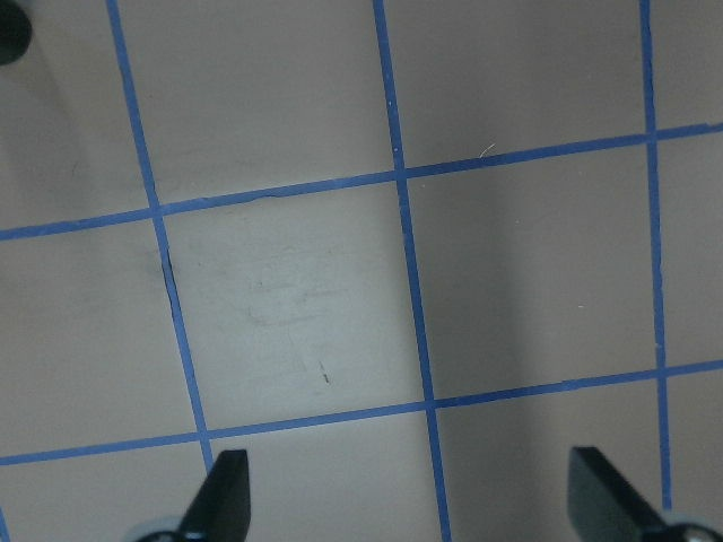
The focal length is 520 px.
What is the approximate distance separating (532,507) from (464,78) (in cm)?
45.2

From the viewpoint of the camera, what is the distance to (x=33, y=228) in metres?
0.513

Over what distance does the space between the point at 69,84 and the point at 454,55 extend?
0.362 m

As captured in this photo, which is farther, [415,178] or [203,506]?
[415,178]

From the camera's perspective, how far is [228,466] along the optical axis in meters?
0.133

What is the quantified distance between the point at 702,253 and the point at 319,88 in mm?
408

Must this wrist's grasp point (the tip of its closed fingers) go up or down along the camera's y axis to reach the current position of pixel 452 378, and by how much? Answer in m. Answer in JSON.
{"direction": "down", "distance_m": 0.054}

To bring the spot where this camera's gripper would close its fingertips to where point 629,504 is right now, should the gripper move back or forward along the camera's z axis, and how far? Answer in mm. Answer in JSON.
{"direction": "back", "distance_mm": 46}

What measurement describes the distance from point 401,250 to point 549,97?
0.655 ft

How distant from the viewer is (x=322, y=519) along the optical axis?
1.863ft

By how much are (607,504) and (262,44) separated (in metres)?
0.472

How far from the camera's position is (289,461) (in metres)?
0.556

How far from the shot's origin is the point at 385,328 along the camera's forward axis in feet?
1.740

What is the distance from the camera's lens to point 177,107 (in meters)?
0.493

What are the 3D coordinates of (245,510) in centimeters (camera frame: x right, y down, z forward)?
(-3.3, 6.5, 14.1)

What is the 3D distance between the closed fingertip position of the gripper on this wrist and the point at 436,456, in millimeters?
423

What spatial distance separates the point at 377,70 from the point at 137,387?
15.73 inches

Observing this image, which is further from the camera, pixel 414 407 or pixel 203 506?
pixel 414 407

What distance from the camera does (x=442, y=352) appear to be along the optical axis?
53.5 centimetres

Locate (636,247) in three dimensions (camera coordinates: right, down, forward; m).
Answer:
(0.267, -0.022, 0.516)

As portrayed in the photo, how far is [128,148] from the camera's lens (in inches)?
19.66

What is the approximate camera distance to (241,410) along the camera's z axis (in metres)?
0.546

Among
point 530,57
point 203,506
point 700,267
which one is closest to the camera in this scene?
point 203,506

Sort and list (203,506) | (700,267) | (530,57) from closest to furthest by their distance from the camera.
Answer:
(203,506) < (530,57) < (700,267)

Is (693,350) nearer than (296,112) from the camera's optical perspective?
No

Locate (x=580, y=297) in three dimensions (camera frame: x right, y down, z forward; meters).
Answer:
(0.214, 0.028, 0.524)

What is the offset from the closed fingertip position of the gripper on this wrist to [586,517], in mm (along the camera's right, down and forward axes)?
(45, 5, -27)
